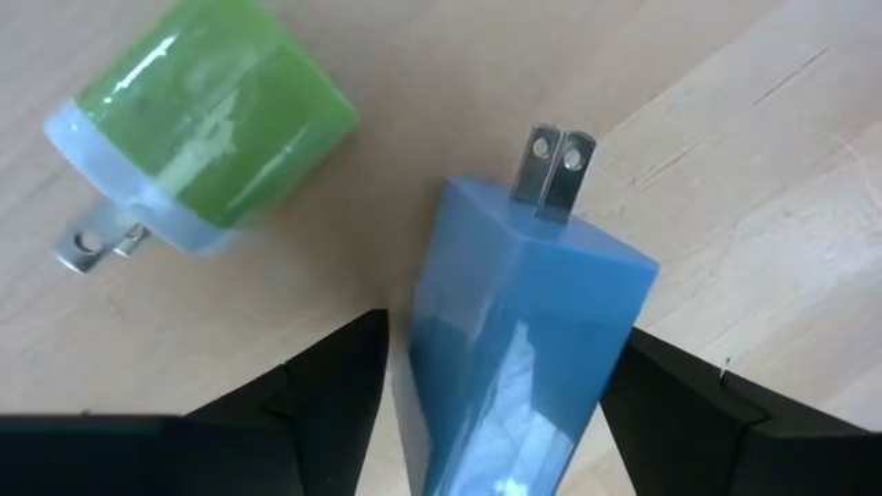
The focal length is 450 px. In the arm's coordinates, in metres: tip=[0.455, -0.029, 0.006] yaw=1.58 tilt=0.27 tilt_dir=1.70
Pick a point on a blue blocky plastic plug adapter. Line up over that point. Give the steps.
Blue blocky plastic plug adapter: pixel (517, 331)
Spot straight below the gripper: (486, 330)
Error right in the image ≈ -0.008 m (measured in the arm's xy plane; from this camera angle, the point appears right of the landing spot)
Error up in the image ≈ 0.019 m
Image right, in the arm's axes = (cos(yaw), sin(yaw)) = (cos(1.58), sin(1.58)) = (-0.009, 1.000)
Image up, in the arm's axes = (-sin(yaw), cos(yaw)) = (-1.000, -0.009)
Move = error right × image right + error up × image up = -0.008 × (-0.009, 1.000) + 0.019 × (-1.000, -0.009) = (-0.019, -0.008) m
New position = tip + move = (0.455, -0.029) + (-0.019, -0.008) = (0.436, -0.037) m
Distance to move = √((-0.019)² + (-0.008)²) = 0.021 m
Already lined up (within 0.02 m)? 0.021 ≥ 0.02, so no
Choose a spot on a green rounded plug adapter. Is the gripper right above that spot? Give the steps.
Green rounded plug adapter: pixel (200, 117)
Spot straight below the gripper: (486, 330)
Error right in the image ≈ -0.051 m
Error up in the image ≈ 0.050 m
Image right, in the arm's axes = (cos(yaw), sin(yaw)) = (cos(1.58), sin(1.58)) = (-0.009, 1.000)
Image up, in the arm's axes = (-sin(yaw), cos(yaw)) = (-1.000, -0.009)
Move = error right × image right + error up × image up = -0.051 × (-0.009, 1.000) + 0.050 × (-1.000, -0.009) = (-0.050, -0.051) m
New position = tip + move = (0.455, -0.029) + (-0.050, -0.051) = (0.405, -0.080) m
Distance to move = √((-0.050)² + (-0.051)²) = 0.071 m
Lined up (within 0.02 m)? 0.071 ≥ 0.02, so no
